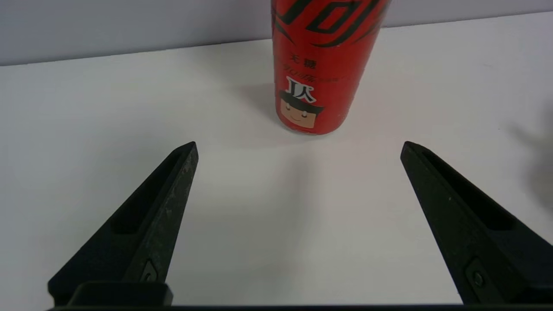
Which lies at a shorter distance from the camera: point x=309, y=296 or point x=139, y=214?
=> Point x=139, y=214
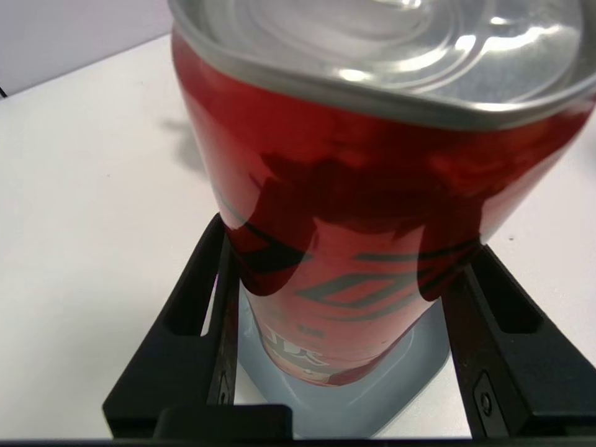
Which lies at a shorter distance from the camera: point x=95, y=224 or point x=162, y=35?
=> Point x=95, y=224
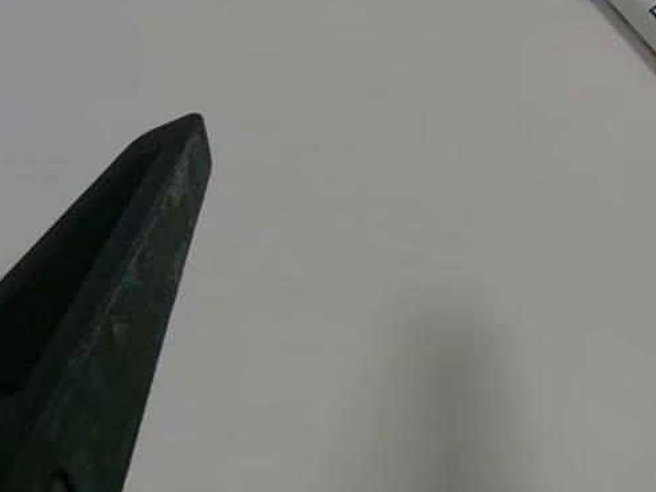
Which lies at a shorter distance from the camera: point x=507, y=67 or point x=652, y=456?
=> Point x=652, y=456
